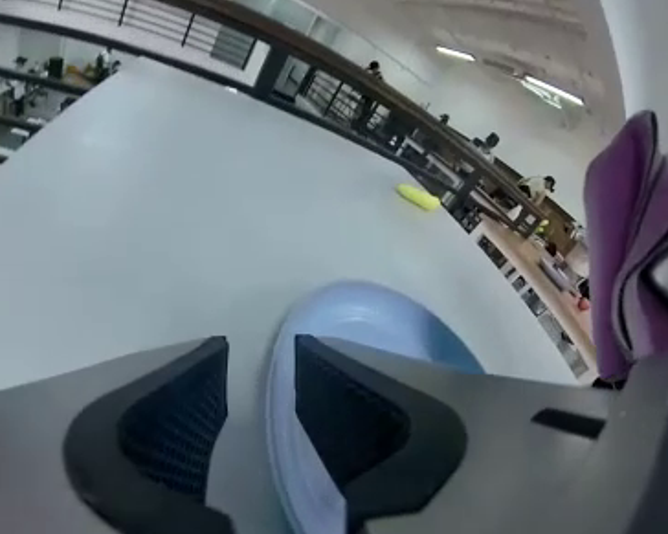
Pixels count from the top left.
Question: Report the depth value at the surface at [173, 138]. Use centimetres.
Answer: Estimated at 31.5 cm.

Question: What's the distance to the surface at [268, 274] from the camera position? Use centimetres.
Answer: It's roughly 26.6 cm from the lens.

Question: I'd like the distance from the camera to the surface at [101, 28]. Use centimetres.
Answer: Its depth is about 302.0 cm.

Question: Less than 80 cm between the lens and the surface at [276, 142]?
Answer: yes

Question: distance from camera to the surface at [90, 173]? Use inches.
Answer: Close to 7.4 in.

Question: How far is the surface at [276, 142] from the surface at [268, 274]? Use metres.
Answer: 0.371 m or so.

